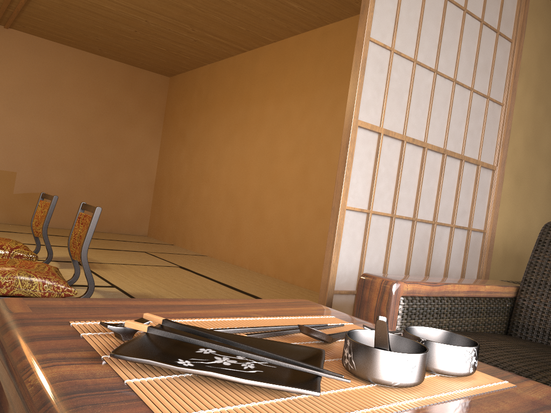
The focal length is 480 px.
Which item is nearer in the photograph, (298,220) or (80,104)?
(298,220)

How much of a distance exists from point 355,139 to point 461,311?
654 millimetres

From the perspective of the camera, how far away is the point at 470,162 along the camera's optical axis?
207cm

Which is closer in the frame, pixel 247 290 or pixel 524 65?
pixel 524 65

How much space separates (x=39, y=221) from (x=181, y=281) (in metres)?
1.20

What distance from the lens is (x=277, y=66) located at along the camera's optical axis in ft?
16.9

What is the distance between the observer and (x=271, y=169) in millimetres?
5027

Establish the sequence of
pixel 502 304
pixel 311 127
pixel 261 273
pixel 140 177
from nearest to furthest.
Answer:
pixel 502 304
pixel 311 127
pixel 261 273
pixel 140 177

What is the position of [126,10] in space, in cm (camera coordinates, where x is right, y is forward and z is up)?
(-154, 493, 213)

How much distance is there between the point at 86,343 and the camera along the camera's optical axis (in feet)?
1.52

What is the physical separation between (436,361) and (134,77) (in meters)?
7.31

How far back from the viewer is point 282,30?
4.87m

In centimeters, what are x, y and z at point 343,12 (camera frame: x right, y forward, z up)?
(60, 425, 181)

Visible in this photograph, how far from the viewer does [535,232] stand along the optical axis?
8.51 feet

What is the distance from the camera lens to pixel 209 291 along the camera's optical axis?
3.54 metres

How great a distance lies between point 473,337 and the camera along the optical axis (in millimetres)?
1225

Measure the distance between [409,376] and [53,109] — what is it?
6.98 metres

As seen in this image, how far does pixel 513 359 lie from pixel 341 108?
350 centimetres

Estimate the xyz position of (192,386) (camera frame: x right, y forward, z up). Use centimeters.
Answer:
(-7, 39, -14)

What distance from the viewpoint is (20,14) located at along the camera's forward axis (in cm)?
553

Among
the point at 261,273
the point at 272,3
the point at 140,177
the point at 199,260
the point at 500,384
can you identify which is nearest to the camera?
the point at 500,384

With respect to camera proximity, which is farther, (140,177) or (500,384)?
(140,177)

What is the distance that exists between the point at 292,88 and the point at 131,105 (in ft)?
10.6
